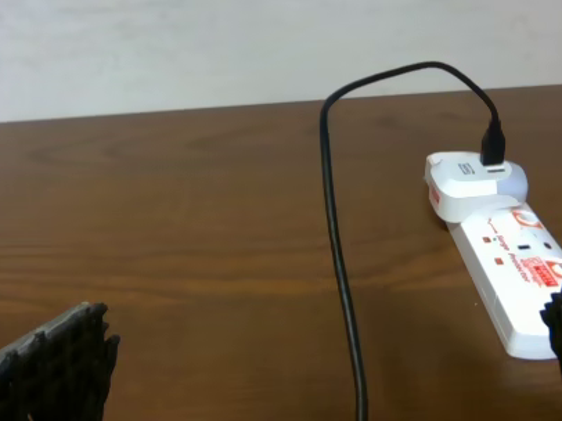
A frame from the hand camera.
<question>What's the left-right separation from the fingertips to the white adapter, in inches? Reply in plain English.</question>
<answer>The TCP must translate sideways to align with the white adapter, by 5.4 inches to the right.</answer>
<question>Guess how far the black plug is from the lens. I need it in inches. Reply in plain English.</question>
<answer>From where the picture was taken, the black plug is about 13.3 inches away.</answer>
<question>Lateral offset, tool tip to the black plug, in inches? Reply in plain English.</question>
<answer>The off-center distance of the black plug from the gripper centerline is 5.3 inches to the right.</answer>
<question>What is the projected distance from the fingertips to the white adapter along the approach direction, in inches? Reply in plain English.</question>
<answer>The approach depth from the fingertips to the white adapter is about 7.0 inches.</answer>
